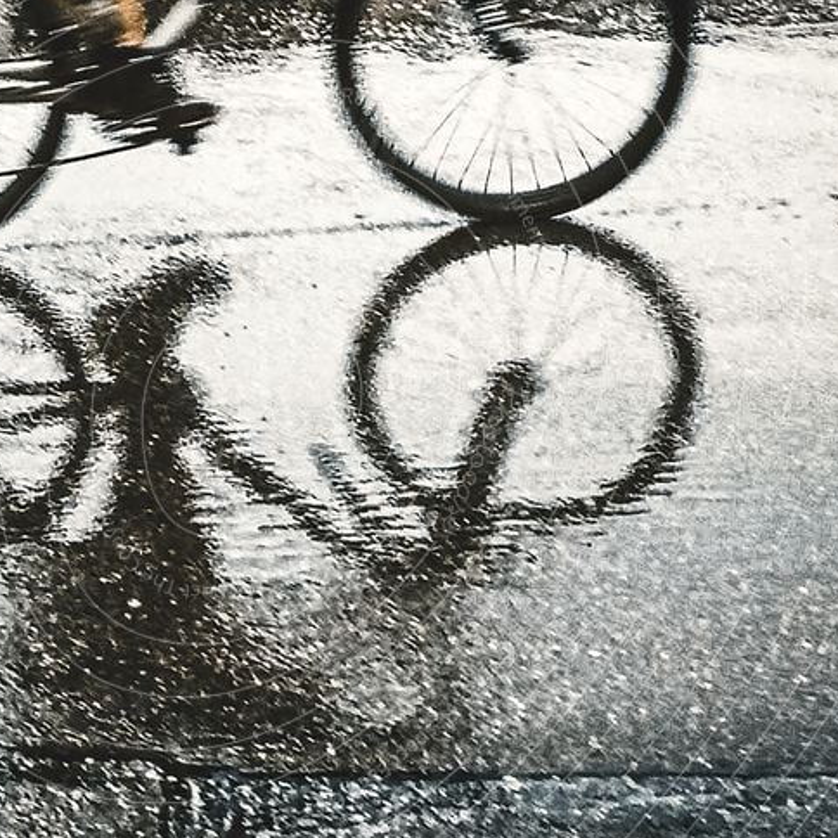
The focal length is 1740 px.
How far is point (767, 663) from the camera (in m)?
3.207
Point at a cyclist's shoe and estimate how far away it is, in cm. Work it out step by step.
Location: (137, 97)
Edges: (75, 75), (212, 122)
Apparent size = sqrt((212 - 75)^2 + (122 - 75)^2) = 145 px
True size ≈ 27.0 cm
Distance = focal length * true size / apparent size = 1740 * 27.0 / 145 = 324.0 cm
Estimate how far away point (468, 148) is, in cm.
324.5
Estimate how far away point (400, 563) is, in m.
3.255
